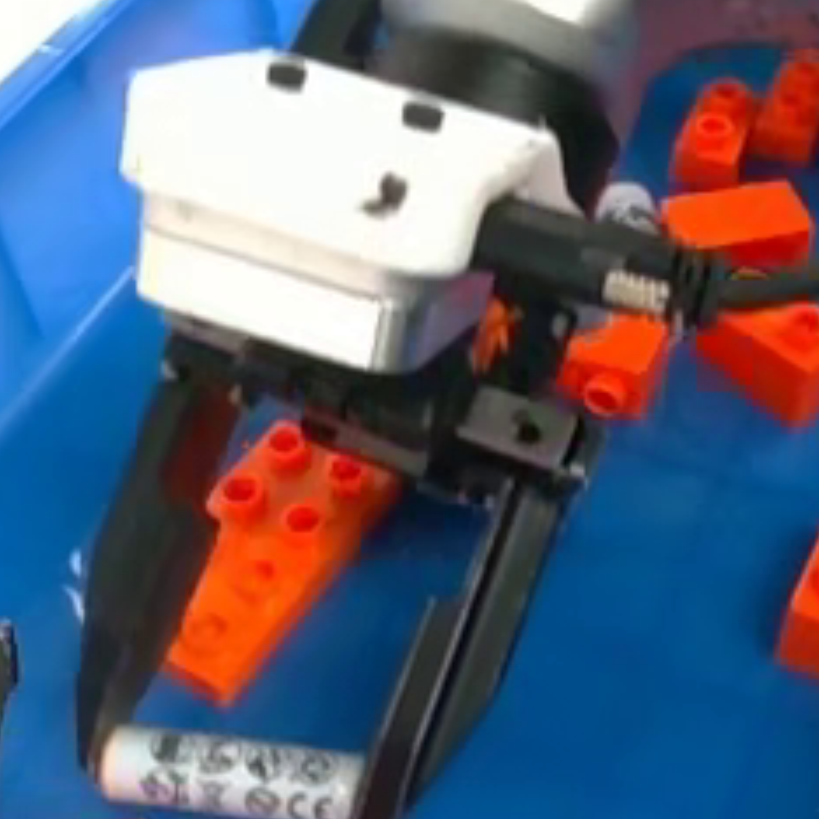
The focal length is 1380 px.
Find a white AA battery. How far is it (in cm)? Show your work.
Location: (201, 771)
Edge pixels: (99, 757), (356, 794)
Apparent size = √((356 - 99)² + (794 - 757)²) = 260 px
Physical size ≈ 4.5 cm
Depth = focal length × physical size / apparent size = 1380 × 4.5 / 260 = 23.9 cm
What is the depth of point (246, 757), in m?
0.235
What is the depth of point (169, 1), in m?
0.314
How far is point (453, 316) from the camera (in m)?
0.193
